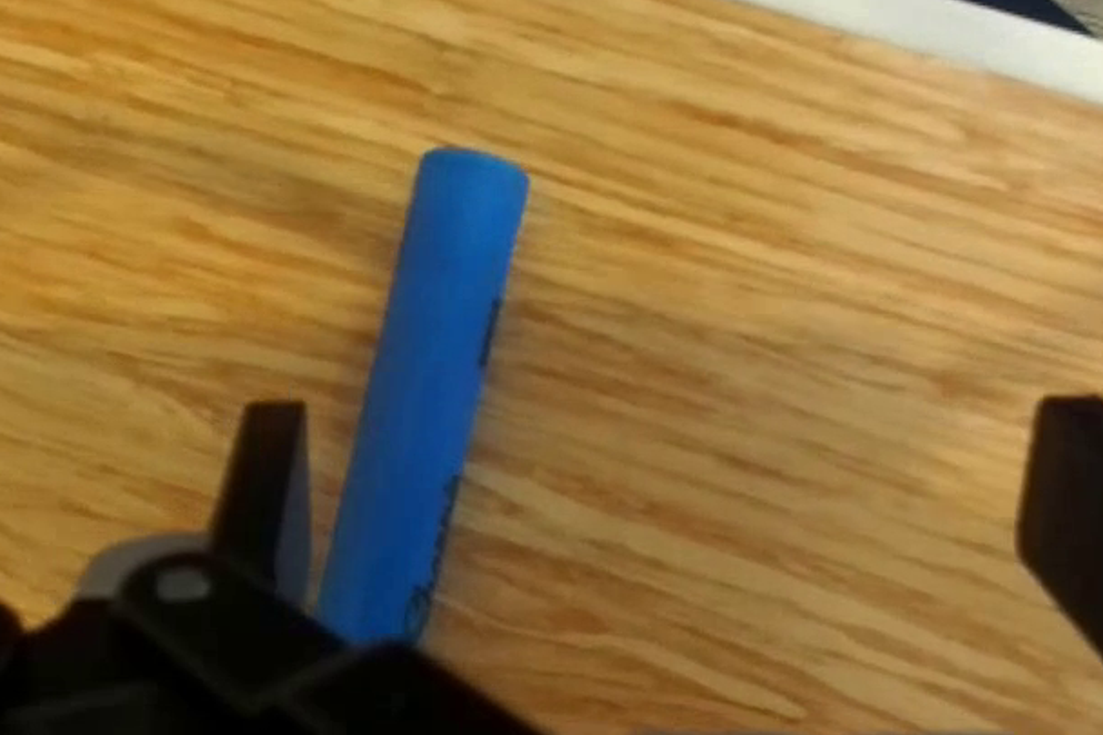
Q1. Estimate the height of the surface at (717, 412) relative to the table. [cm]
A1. 0.0

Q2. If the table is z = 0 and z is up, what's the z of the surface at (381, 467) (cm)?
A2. 2.1

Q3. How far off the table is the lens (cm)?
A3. 21.4

